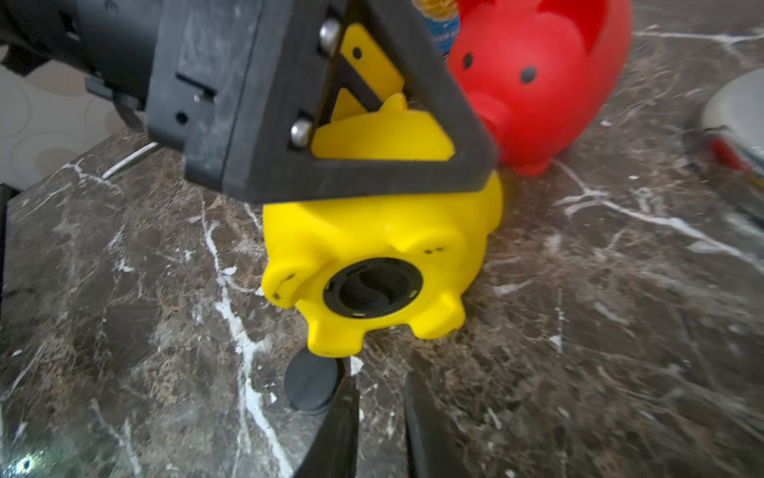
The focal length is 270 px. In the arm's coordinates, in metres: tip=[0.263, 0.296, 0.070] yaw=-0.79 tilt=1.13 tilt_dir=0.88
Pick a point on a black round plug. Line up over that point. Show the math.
Black round plug: at (310, 386)
Going straight down, the gripper lands at: (405, 412)
Gap right in the picture ≈ -0.053 m
Gap up in the picture ≈ 0.012 m
Picture right, in the arm's axes = (cos(yaw), sin(yaw)) = (cos(-0.79), sin(-0.79)) = (0.704, -0.710)
Picture up, in the arm's axes = (-sin(yaw), cos(yaw)) = (0.710, 0.704)
Move = gap right × picture right + gap up × picture up = -0.053 × (0.704, -0.710) + 0.012 × (0.710, 0.704) = (-0.029, 0.046) m
Goal = tip + move = (0.263, 0.296) + (-0.029, 0.046) = (0.234, 0.342) m
Distance to move = √((-0.029)² + 0.046²) = 0.054 m
Lined up to begin with (within 0.02 m)? 0.054 ≥ 0.02, so no
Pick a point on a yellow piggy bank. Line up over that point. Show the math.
Yellow piggy bank: at (372, 232)
Going straight down, the gripper lands at: (405, 412)
Gap right in the picture ≈ 0.003 m
Gap up in the picture ≈ 0.044 m
Picture right, in the arm's axes = (cos(yaw), sin(yaw)) = (cos(-0.79), sin(-0.79)) = (0.704, -0.710)
Picture up, in the arm's axes = (-sin(yaw), cos(yaw)) = (0.710, 0.704)
Move = gap right × picture right + gap up × picture up = 0.003 × (0.704, -0.710) + 0.044 × (0.710, 0.704) = (0.033, 0.029) m
Goal = tip + move = (0.263, 0.296) + (0.033, 0.029) = (0.296, 0.325) m
Distance to move = √(0.033² + 0.029²) = 0.044 m
Lined up to begin with (within 0.02 m)? 0.044 ≥ 0.02, so no
